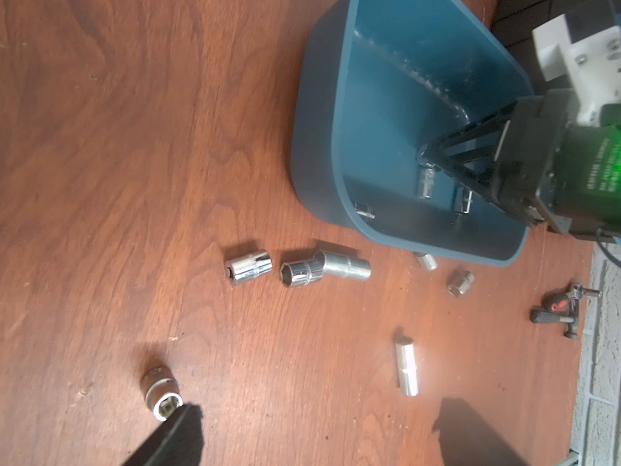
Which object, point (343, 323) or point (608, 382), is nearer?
point (343, 323)

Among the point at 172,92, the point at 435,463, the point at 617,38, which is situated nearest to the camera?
the point at 172,92

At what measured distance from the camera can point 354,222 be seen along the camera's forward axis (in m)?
0.181

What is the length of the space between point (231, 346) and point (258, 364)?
2.5 cm

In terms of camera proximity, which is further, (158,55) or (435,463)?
(435,463)

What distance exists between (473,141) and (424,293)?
0.143 metres

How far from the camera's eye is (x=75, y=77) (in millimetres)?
161

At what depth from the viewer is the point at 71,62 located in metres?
0.160

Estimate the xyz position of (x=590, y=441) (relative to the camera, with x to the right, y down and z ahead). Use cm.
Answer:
(55.2, 38.1, 63.4)

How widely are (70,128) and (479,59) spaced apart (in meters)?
0.293

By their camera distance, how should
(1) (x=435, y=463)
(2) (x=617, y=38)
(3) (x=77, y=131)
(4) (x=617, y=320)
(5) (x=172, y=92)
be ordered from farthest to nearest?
(4) (x=617, y=320) > (1) (x=435, y=463) > (2) (x=617, y=38) > (5) (x=172, y=92) > (3) (x=77, y=131)

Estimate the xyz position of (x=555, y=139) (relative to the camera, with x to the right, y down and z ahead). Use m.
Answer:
(0.157, -0.056, 0.201)

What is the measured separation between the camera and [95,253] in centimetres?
17.1

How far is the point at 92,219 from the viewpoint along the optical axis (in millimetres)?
169

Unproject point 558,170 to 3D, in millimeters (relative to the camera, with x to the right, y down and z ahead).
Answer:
(165, -39, 210)

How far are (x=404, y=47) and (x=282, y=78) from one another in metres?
0.114

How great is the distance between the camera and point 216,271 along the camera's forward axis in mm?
207

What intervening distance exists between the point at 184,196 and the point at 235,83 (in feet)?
0.239

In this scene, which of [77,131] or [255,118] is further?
[255,118]

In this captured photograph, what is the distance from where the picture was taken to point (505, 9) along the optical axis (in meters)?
0.354

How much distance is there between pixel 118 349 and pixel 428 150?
10.70 inches

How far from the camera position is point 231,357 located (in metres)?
0.217

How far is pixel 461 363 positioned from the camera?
0.376m
